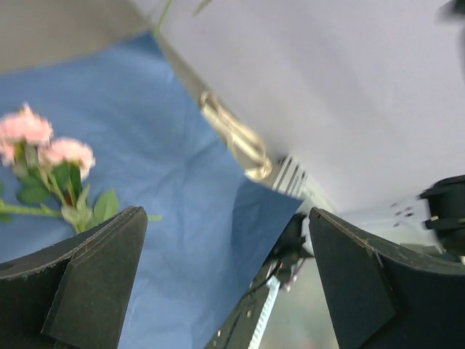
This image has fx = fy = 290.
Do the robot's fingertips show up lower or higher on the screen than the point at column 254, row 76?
lower
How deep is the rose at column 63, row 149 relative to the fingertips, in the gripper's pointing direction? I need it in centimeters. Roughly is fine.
21 centimeters
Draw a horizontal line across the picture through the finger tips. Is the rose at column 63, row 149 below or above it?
above
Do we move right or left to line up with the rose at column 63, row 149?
left
